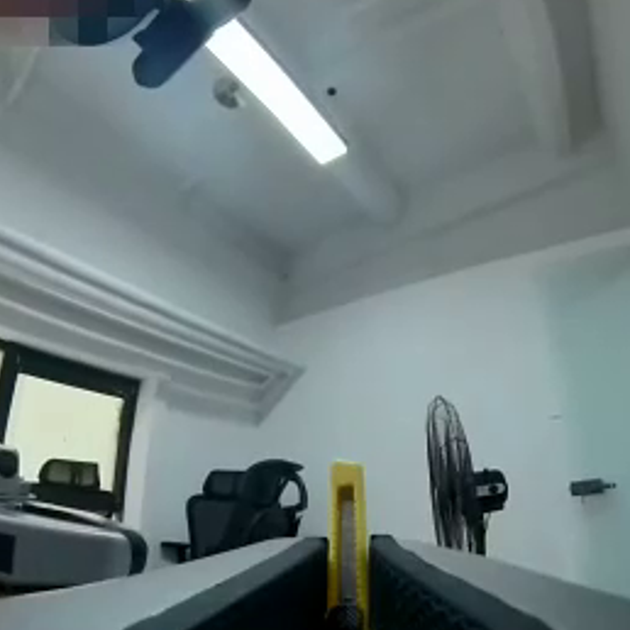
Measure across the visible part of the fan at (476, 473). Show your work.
Physical size: about 27.9 cm
Edge pixels: (431, 477), (502, 471)
Size in the image = sqrt((502 - 431)^2 + (477 - 471)^2) = 71 px
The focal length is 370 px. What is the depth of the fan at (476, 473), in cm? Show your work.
Distance = focal length * physical size / size in the image = 370 * 27.9 / 71 = 145.4 cm
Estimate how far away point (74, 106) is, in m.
1.876
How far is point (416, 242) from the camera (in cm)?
284.4
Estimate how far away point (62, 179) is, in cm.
190.6
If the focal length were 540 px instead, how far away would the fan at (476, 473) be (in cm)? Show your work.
Distance = focal length * physical size / size in the image = 540 * 27.9 / 71 = 212.2 cm
